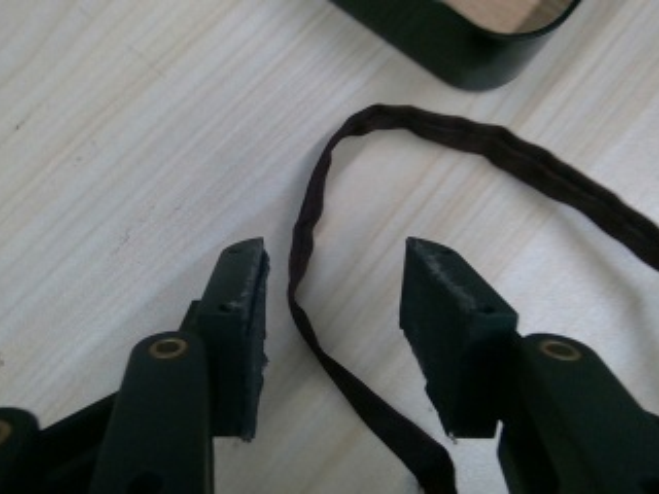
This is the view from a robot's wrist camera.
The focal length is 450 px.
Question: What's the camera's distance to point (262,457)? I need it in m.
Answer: I'd say 0.131 meters.

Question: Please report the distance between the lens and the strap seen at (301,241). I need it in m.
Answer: 0.141 meters, roughly.

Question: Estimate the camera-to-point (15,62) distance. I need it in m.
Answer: I'd say 0.151 meters.

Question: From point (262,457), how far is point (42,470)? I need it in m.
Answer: Estimated: 0.084 meters.

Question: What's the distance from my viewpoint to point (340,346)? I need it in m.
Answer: Roughly 0.138 meters.

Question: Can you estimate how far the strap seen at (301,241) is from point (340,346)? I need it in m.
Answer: About 0.035 meters.

